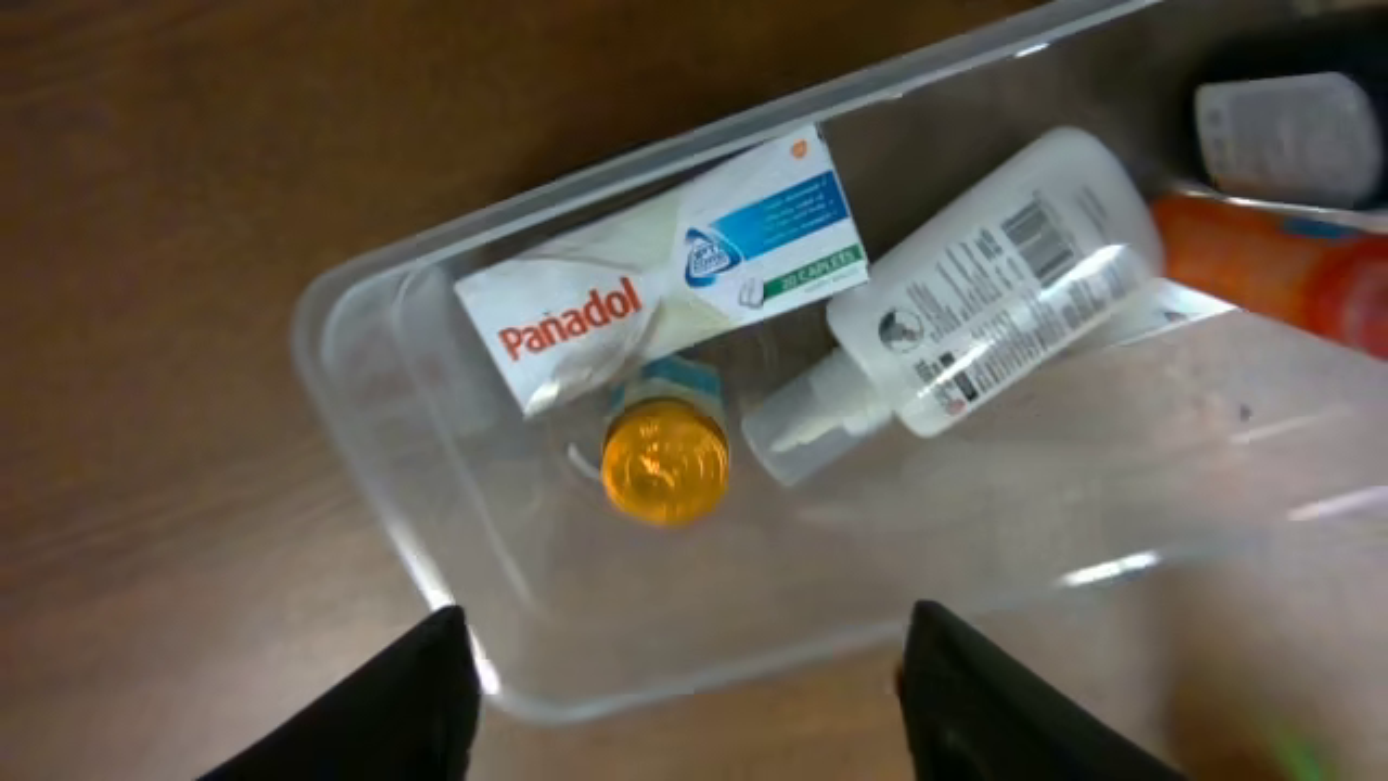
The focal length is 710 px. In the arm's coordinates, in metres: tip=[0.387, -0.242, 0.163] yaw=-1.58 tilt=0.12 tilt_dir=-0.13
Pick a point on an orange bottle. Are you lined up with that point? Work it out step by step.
Orange bottle: pixel (1280, 239)
Spot straight below the gripper: (686, 331)
Gap right in the image ≈ 0.159 m
Gap up in the image ≈ 0.042 m
Image right, in the arm's axes = (cos(yaw), sin(yaw)) = (cos(-1.58), sin(-1.58)) = (-0.009, -1.000)
Image up, in the arm's axes = (-sin(yaw), cos(yaw)) = (1.000, -0.009)
Move = gap right × image right + gap up × image up = 0.159 × (-0.009, -1.000) + 0.042 × (1.000, -0.009) = (0.041, -0.159) m
Goal = tip + move = (0.387, -0.242) + (0.041, -0.159) = (0.428, -0.401) m
Length of the move = √(0.041² + (-0.159)²) = 0.164 m
Lined up (within 0.02 m)? 0.164 ≥ 0.02, so no
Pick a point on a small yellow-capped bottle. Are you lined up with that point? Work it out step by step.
Small yellow-capped bottle: pixel (662, 461)
Spot straight below the gripper: (686, 331)
Gap right in the image ≈ -0.007 m
Gap up in the image ≈ -0.026 m
Image right, in the arm's axes = (cos(yaw), sin(yaw)) = (cos(-1.58), sin(-1.58)) = (-0.009, -1.000)
Image up, in the arm's axes = (-sin(yaw), cos(yaw)) = (1.000, -0.009)
Move = gap right × image right + gap up × image up = -0.007 × (-0.009, -1.000) + (-0.026) × (1.000, -0.009) = (-0.026, 0.007) m
Goal = tip + move = (0.387, -0.242) + (-0.026, 0.007) = (0.361, -0.235) m
Length of the move = √((-0.026)² + 0.007²) = 0.027 m
Lined up (within 0.02 m)? 0.027 ≥ 0.02, so no
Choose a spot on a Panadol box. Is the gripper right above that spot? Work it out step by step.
Panadol box: pixel (651, 272)
Spot straight below the gripper: (686, 331)
Gap right in the image ≈ -0.010 m
Gap up in the image ≈ 0.028 m
Image right, in the arm's axes = (cos(yaw), sin(yaw)) = (cos(-1.58), sin(-1.58)) = (-0.009, -1.000)
Image up, in the arm's axes = (-sin(yaw), cos(yaw)) = (1.000, -0.009)
Move = gap right × image right + gap up × image up = -0.010 × (-0.009, -1.000) + 0.028 × (1.000, -0.009) = (0.028, 0.010) m
Goal = tip + move = (0.387, -0.242) + (0.028, 0.010) = (0.415, -0.232) m
Length of the move = √(0.028² + 0.010²) = 0.030 m
Lined up (within 0.02 m)? 0.030 ≥ 0.02, so no
